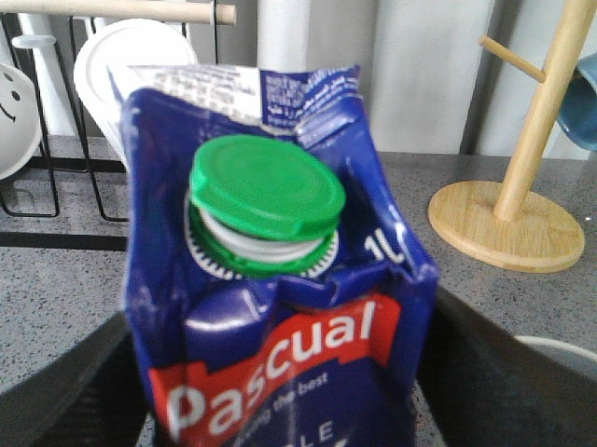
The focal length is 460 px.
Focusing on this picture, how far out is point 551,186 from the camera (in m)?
0.506

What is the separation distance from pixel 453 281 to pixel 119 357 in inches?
12.69

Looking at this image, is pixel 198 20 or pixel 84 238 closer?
pixel 198 20

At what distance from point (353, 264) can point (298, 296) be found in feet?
0.051

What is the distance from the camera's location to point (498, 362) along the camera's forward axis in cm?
7.7

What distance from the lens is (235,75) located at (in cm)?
11.5

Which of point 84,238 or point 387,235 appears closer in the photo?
point 387,235

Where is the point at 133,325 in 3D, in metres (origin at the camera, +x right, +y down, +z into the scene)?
(-0.025, 0.019, 0.069)

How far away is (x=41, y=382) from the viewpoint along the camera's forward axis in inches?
2.84

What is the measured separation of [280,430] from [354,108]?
70 millimetres

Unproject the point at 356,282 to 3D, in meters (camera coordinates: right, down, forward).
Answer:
(0.010, 0.014, 0.081)

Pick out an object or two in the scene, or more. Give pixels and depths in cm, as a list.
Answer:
- milk [271,280]: 7.7 cm

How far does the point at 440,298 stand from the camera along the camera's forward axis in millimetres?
98

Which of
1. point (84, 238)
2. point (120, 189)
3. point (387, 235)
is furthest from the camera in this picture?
point (120, 189)

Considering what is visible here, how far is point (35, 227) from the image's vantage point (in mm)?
382

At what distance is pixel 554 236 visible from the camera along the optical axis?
1.322 ft

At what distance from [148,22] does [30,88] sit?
0.370ft

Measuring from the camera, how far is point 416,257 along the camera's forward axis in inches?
3.23
